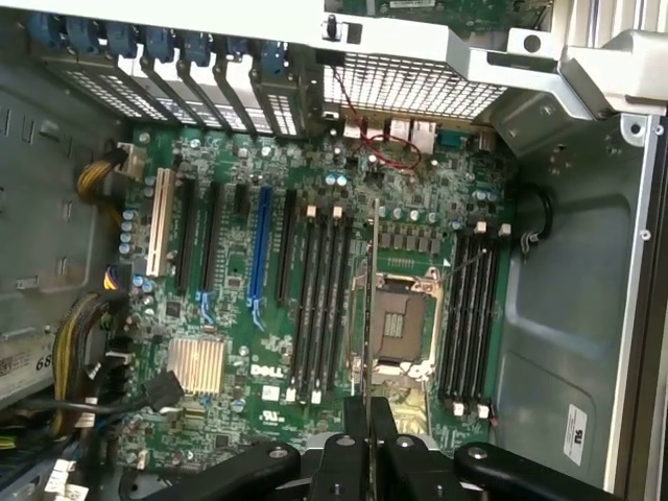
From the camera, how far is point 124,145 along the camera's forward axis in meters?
0.312

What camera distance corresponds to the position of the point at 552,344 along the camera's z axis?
27.0 cm

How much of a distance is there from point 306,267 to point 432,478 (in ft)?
0.861

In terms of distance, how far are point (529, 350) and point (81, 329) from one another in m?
0.307

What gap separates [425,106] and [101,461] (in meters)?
0.378

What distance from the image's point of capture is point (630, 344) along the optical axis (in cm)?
19.3

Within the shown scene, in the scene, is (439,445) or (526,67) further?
(439,445)

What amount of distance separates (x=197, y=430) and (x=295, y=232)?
18.4cm

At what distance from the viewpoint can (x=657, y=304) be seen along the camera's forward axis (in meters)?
0.192

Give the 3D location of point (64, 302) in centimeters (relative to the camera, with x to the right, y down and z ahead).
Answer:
(-18.8, 3.3, 28.5)

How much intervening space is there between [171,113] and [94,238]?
112 mm

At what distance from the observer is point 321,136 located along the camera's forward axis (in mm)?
340

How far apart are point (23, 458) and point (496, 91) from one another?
15.39 inches

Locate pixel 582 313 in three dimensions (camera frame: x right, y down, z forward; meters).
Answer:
(0.148, 0.035, 0.241)

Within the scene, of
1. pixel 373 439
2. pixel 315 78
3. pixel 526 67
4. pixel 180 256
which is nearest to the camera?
pixel 373 439

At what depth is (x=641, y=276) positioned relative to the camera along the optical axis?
0.631ft

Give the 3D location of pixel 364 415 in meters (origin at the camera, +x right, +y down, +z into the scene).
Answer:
(0.009, 0.047, 0.121)

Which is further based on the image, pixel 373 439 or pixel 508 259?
pixel 508 259

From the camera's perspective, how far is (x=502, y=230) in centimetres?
32.4

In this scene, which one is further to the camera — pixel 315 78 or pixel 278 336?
pixel 278 336

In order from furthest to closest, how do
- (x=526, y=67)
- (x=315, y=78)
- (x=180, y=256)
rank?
(x=180, y=256), (x=315, y=78), (x=526, y=67)

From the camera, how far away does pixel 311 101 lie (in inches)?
11.85

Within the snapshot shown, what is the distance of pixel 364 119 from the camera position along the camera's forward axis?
0.324 m
